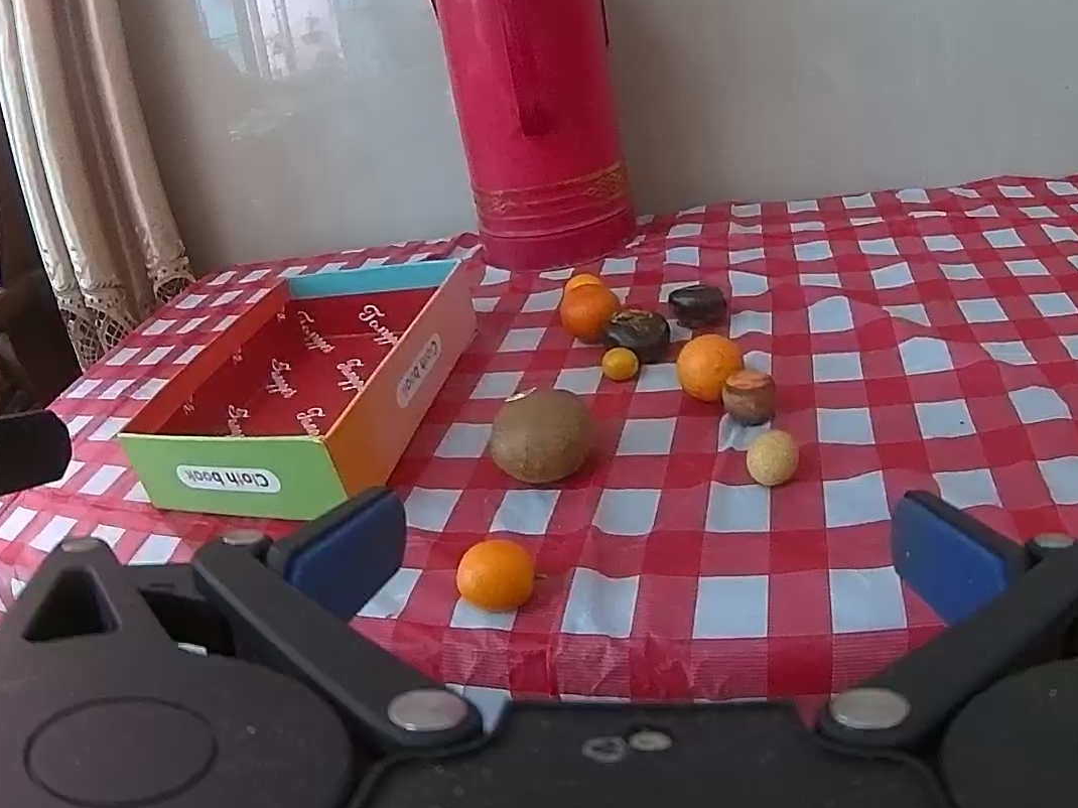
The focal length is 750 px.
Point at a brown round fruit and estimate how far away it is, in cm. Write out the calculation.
Pixel: (542, 436)
Edges: (490, 437), (595, 437)
Size in pixels = 595 - 490 = 105 px
Real size ≈ 5.5 cm
Distance from the camera = focal length × real size / size in pixels = 750 × 5.5 / 105 = 39.3 cm
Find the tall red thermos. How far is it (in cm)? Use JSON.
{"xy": [540, 79], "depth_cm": 58.9}
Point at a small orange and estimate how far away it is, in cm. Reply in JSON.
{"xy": [495, 574], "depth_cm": 30.0}
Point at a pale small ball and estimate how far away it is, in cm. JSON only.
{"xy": [772, 456], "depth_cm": 35.0}
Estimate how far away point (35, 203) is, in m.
0.68
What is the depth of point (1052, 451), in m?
0.34
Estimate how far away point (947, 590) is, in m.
0.10
